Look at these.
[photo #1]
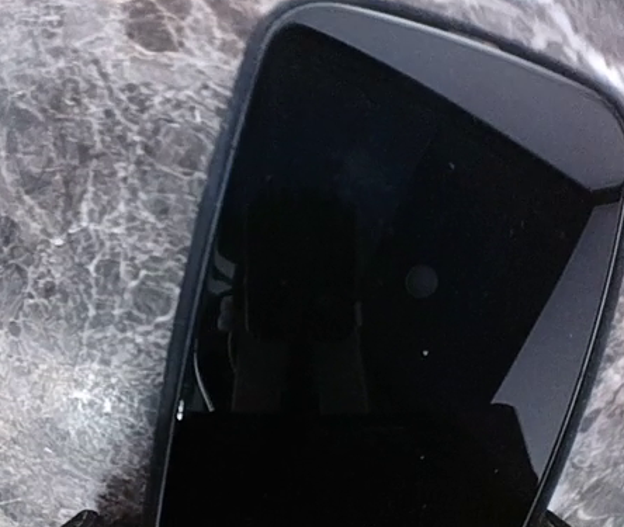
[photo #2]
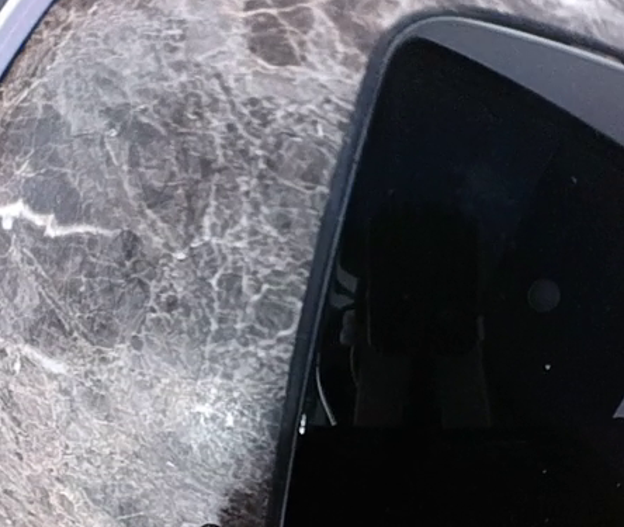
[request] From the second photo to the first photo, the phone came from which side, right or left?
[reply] right
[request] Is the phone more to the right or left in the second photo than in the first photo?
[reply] right
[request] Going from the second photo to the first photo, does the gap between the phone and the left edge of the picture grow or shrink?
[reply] shrink
